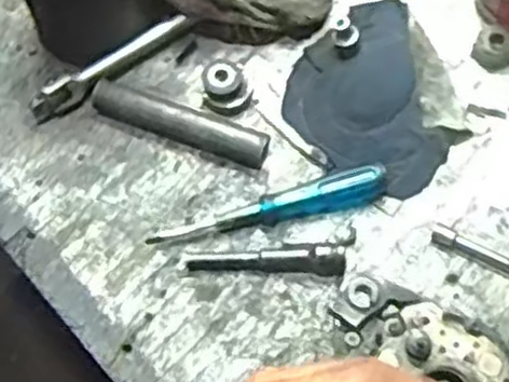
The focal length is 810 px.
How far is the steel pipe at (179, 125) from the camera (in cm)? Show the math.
Edge pixels: (92, 91), (267, 155)
True size parallel to the image plane ≈ 16.0 cm
Apparent size = √((267 - 92)² + (155 - 91)²) = 186 px
Depth = focal length · true size / apparent size = 810 · 16.0 / 186 = 69.7 cm
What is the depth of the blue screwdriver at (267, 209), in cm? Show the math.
Edge pixels: (146, 241), (386, 180)
True size parallel to the image plane ≈ 20.3 cm
Apparent size = √((386 - 146)² + (241 - 180)²) = 248 px
Depth = focal length · true size / apparent size = 810 · 20.3 / 248 = 66.3 cm
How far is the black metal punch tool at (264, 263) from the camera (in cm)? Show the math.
Edge pixels: (183, 261), (346, 261)
True size parallel to the image plane ≈ 13.1 cm
Apparent size = 346 - 183 = 163 px
Depth = focal length · true size / apparent size = 810 · 13.1 / 163 = 65.1 cm
